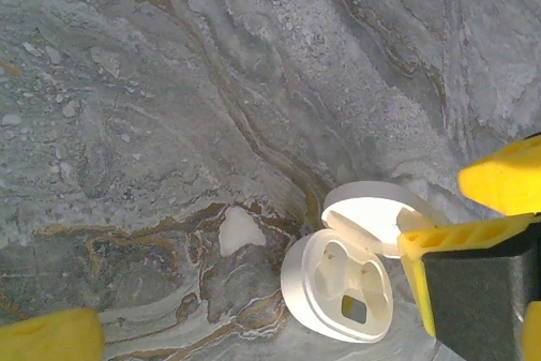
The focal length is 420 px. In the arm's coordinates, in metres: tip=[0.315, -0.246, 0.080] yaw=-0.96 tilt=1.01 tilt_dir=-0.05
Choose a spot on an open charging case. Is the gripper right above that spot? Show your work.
Open charging case: at (334, 290)
Going straight down, the gripper lands at: (171, 316)
Error right in the picture: about 0.059 m
Error up in the picture: about 0.009 m
Picture right, in the arm's axes = (cos(yaw), sin(yaw)) = (cos(-0.96), sin(-0.96)) = (0.574, -0.819)
Picture up, in the arm's axes = (-sin(yaw), cos(yaw)) = (0.819, 0.574)
Move = error right * picture right + error up * picture up = 0.059 * (0.574, -0.819) + 0.009 * (0.819, 0.574) = (0.041, -0.043) m
Goal = tip + move = (0.315, -0.246) + (0.041, -0.043) = (0.356, -0.289) m
Distance to move = sqrt(0.041^2 + (-0.043)^2) = 0.059 m
Lined up (within 0.02 m)? 0.059 >= 0.02, so no
